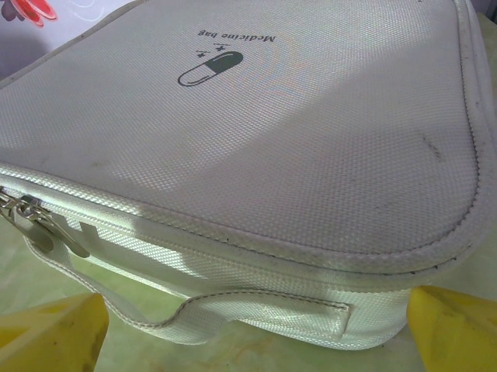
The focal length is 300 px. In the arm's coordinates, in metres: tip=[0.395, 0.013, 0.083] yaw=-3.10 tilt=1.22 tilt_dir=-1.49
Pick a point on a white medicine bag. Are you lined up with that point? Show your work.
White medicine bag: pixel (255, 132)
Going straight down, the gripper lands at: (275, 367)
Offset right in the image ≈ 0.003 m
Offset up in the image ≈ 0.060 m
Image right, in the arm's axes = (cos(yaw), sin(yaw)) = (cos(-3.10), sin(-3.10)) = (-0.999, -0.042)
Image up, in the arm's axes = (-sin(yaw), cos(yaw)) = (0.042, -0.999)
Move = offset right × image right + offset up × image up = 0.003 × (-0.999, -0.042) + 0.060 × (0.042, -0.999) = (0.000, -0.060) m
Target = tip + move = (0.395, 0.013) + (0.000, -0.060) = (0.395, -0.047) m
Distance to move = √(0.000² + (-0.060)²) = 0.060 m
Lined up (within 0.02 m)? 0.060 ≥ 0.02, so no
